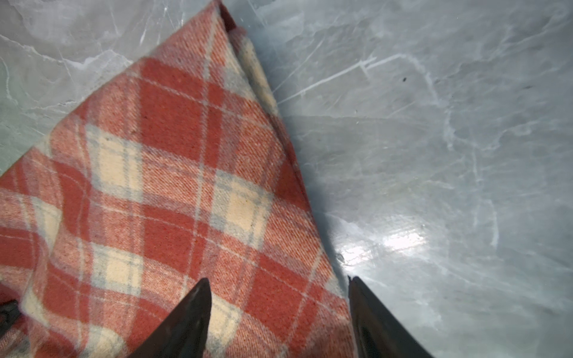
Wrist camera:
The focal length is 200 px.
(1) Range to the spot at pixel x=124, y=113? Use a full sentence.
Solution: The estimated depth of the spot at pixel x=124, y=113 from the camera is 13.5 cm.
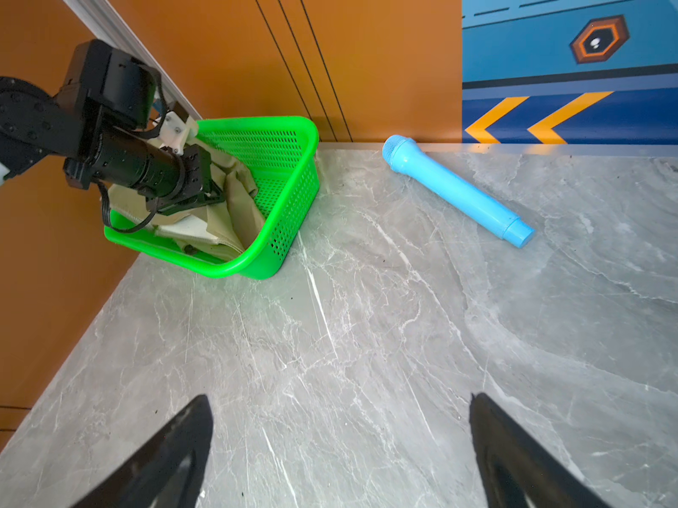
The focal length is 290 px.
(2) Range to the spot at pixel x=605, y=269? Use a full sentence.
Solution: The estimated depth of the spot at pixel x=605, y=269 from the camera is 29.2 cm.
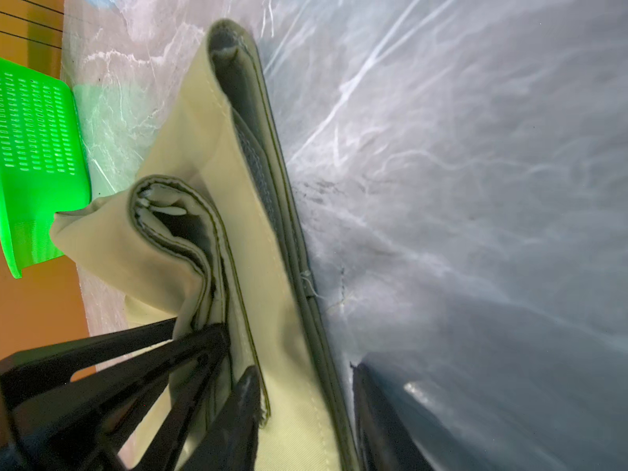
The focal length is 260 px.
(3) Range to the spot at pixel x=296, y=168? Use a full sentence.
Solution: The estimated depth of the spot at pixel x=296, y=168 from the camera is 10.7 cm.
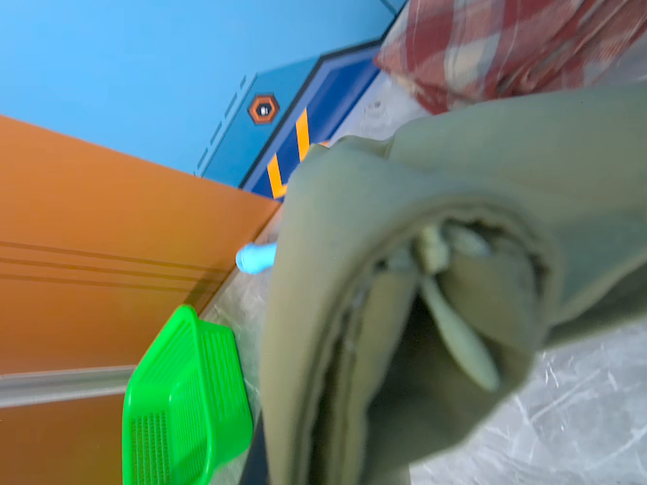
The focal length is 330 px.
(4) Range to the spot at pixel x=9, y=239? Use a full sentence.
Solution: The estimated depth of the spot at pixel x=9, y=239 from the camera is 43.5 cm.
